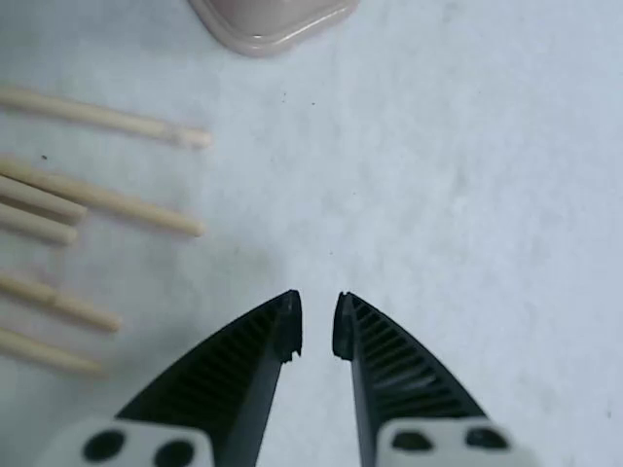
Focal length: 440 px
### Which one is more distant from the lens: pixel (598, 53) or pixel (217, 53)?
pixel (598, 53)

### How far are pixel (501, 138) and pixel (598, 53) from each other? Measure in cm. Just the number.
9.3

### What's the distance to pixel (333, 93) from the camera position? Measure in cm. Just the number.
20.5

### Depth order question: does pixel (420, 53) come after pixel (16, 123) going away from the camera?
yes

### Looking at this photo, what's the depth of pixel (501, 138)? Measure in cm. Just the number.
22.9

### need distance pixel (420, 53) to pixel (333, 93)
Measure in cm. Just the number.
5.2

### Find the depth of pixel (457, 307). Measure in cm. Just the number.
20.7

